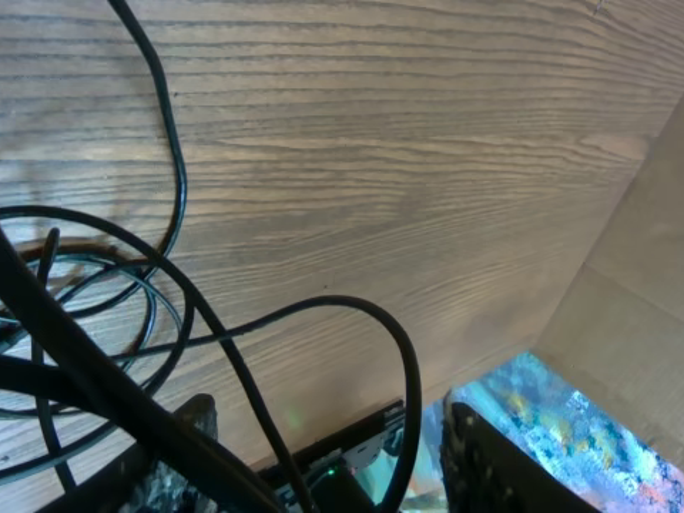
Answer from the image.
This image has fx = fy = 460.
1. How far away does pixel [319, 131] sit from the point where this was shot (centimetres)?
Maybe 29.2 centimetres.
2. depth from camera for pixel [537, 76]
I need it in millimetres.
Approximately 410 millimetres.
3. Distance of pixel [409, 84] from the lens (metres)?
The depth is 0.319 metres.
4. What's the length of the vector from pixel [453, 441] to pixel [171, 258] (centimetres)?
My estimate is 22.7 centimetres.
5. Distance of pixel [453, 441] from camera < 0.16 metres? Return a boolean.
True
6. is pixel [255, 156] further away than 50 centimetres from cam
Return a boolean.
False
